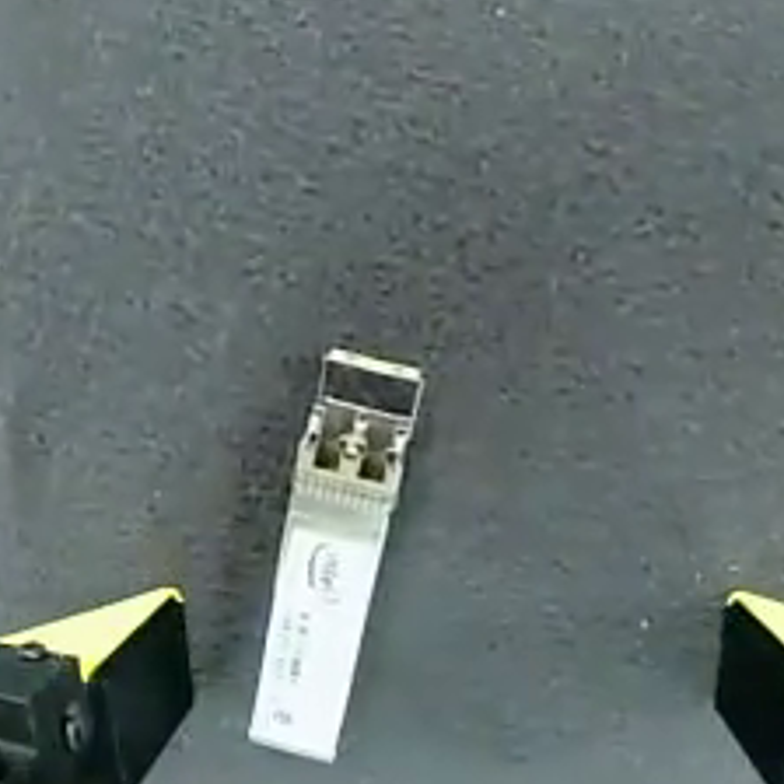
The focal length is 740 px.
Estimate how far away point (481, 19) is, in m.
0.098
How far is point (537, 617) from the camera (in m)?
0.101
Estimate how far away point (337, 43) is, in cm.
9.9
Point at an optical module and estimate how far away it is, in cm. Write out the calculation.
Location: (334, 600)
Edge pixels: (282, 543), (380, 567)
Size in pixels = sqrt((380 - 282)**2 + (567 - 543)**2) = 101 px
True size ~ 1.4 cm
Depth = focal length * true size / size in pixels = 740 * 1.4 / 101 = 10.3 cm
